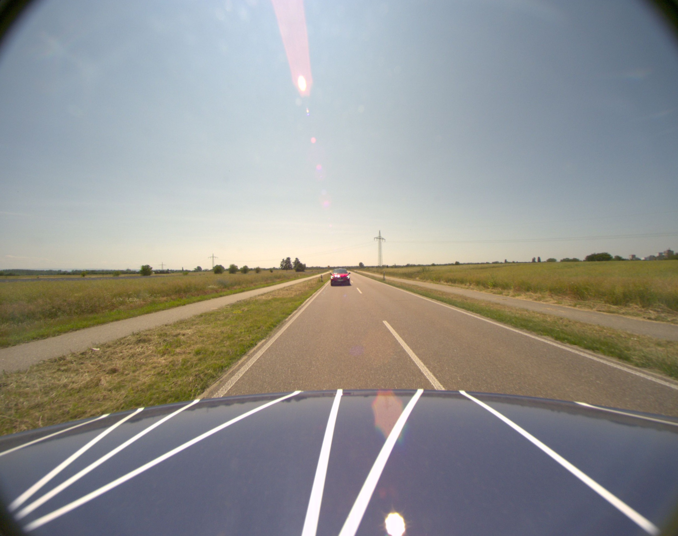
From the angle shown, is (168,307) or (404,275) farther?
(404,275)

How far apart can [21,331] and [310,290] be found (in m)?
13.5

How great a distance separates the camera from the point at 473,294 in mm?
16615

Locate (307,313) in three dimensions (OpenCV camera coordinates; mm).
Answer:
(-1272, 1651, 9135)

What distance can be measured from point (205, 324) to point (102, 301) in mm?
6945

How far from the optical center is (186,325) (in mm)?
8327

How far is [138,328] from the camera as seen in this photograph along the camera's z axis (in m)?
8.52

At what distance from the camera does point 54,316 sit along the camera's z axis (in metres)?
8.92

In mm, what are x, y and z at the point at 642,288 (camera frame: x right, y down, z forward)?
(12060, 704, 9514)

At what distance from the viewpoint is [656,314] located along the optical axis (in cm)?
868

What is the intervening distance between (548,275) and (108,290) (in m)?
29.0

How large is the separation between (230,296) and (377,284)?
1297 centimetres

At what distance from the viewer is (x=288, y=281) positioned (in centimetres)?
3641

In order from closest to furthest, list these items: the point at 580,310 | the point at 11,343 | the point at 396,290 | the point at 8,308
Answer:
1. the point at 11,343
2. the point at 8,308
3. the point at 580,310
4. the point at 396,290

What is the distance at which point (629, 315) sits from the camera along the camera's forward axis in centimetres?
850

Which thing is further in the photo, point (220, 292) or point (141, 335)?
point (220, 292)

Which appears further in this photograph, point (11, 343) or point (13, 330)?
point (13, 330)

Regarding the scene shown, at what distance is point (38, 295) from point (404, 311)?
1608 cm

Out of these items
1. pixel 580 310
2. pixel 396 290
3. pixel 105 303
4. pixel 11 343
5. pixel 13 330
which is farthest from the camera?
pixel 396 290

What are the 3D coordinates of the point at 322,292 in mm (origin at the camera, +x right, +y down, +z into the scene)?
(-1248, 1571, 17038)

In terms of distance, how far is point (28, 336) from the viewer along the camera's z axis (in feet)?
24.5

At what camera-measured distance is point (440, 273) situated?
109 ft

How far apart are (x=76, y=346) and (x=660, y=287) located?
19087 mm
